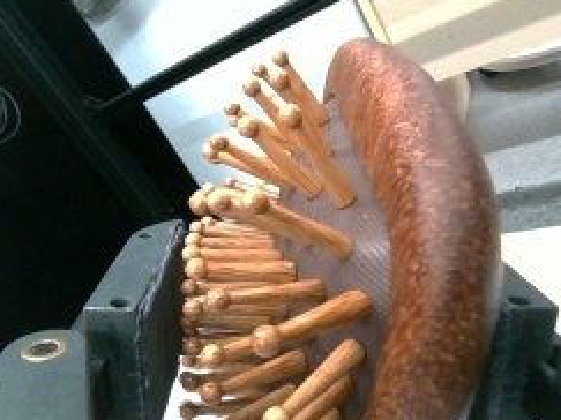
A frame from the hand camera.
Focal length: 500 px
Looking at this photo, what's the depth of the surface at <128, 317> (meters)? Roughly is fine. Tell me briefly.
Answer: Looking through the camera, the surface at <128, 317> is about 0.08 m away.
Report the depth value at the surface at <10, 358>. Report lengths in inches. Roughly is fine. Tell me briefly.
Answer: The surface at <10, 358> is at a depth of 3 in.
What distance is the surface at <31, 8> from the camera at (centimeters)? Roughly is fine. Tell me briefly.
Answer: From the viewpoint of this photo, the surface at <31, 8> is 122 cm away.
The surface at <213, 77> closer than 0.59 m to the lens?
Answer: No.
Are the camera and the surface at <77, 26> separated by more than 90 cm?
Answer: Yes.
